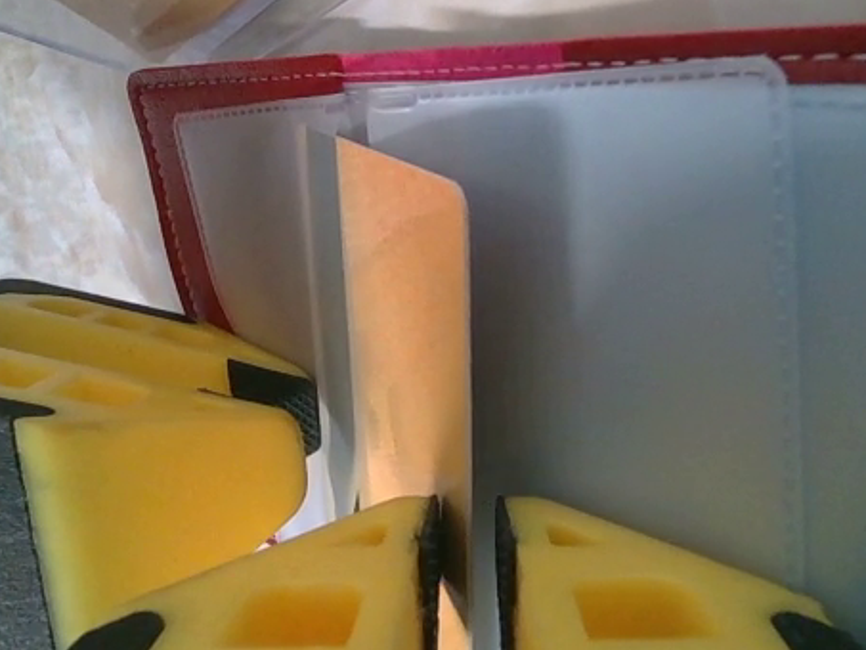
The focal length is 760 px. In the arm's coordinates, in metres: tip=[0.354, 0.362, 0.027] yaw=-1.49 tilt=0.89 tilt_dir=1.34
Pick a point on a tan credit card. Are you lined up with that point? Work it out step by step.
Tan credit card: pixel (400, 337)
Spot straight below the gripper: (469, 533)
Error right in the image ~ -0.012 m
Error up in the image ~ 0.023 m
Image right, in the arm's axes = (cos(yaw), sin(yaw)) = (cos(-1.49), sin(-1.49)) = (0.081, -0.997)
Image up, in the arm's axes = (-sin(yaw), cos(yaw)) = (0.997, 0.081)
Move = error right * image right + error up * image up = -0.012 * (0.081, -0.997) + 0.023 * (0.997, 0.081) = (0.022, 0.014) m
Goal = tip + move = (0.354, 0.362) + (0.022, 0.014) = (0.376, 0.376) m
Distance to move = sqrt(0.022**2 + 0.014**2) = 0.026 m
Lined up (within 0.02 m)? 0.026 >= 0.02, so no
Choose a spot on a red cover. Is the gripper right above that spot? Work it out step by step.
Red cover: pixel (714, 48)
Spot straight below the gripper: (469, 533)
Error right in the image ~ 0.023 m
Error up in the image ~ 0.057 m
Image right, in the arm's axes = (cos(yaw), sin(yaw)) = (cos(-1.49), sin(-1.49)) = (0.081, -0.997)
Image up, in the arm's axes = (-sin(yaw), cos(yaw)) = (0.997, 0.081)
Move = error right * image right + error up * image up = 0.023 * (0.081, -0.997) + 0.057 * (0.997, 0.081) = (0.059, -0.018) m
Goal = tip + move = (0.354, 0.362) + (0.059, -0.018) = (0.413, 0.344) m
Distance to move = sqrt(0.059**2 + (-0.018)**2) = 0.062 m
Lined up (within 0.02 m)? 0.062 >= 0.02, so no
